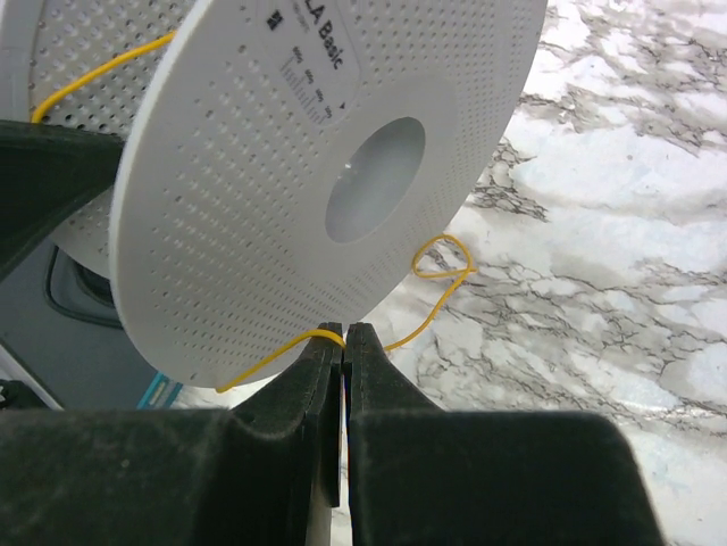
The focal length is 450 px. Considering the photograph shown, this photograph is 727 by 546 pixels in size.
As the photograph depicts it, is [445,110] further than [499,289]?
No

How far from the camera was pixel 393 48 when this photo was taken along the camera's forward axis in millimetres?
115

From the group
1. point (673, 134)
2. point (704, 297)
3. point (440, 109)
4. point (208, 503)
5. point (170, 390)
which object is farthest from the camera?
point (170, 390)

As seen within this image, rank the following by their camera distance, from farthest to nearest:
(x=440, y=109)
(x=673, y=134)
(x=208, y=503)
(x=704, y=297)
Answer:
(x=673, y=134) > (x=704, y=297) > (x=440, y=109) > (x=208, y=503)

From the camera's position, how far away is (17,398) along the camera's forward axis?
18.76 inches

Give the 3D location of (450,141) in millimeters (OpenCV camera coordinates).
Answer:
(34, -54, 180)

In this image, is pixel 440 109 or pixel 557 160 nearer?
pixel 440 109

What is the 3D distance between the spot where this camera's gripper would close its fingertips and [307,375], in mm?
53

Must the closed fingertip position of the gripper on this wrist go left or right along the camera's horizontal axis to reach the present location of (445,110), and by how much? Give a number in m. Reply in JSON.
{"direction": "right", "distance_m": 0.034}

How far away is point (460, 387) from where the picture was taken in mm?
362

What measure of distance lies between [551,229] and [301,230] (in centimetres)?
28.2

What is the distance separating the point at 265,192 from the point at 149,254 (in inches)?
1.27

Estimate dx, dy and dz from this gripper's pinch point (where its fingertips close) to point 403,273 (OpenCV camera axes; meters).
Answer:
(0.027, -0.021, 0.107)

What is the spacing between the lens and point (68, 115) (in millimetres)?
131

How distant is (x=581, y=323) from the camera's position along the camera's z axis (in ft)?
1.132

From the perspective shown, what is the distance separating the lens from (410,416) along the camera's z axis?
34 millimetres

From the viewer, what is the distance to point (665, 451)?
31.3 cm

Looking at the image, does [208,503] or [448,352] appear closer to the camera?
[208,503]

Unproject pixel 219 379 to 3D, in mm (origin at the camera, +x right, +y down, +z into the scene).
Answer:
(-55, 39, 167)

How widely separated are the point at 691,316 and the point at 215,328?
340 millimetres

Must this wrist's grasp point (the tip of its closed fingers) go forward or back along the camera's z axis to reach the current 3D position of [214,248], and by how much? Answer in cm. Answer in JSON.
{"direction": "back", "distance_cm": 3.3}

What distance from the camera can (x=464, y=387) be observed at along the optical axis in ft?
1.185

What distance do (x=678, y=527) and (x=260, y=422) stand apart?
0.361 m

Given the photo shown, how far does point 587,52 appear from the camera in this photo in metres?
0.383

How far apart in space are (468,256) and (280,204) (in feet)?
0.900

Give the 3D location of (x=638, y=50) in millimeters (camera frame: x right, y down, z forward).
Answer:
(229, -189, 371)
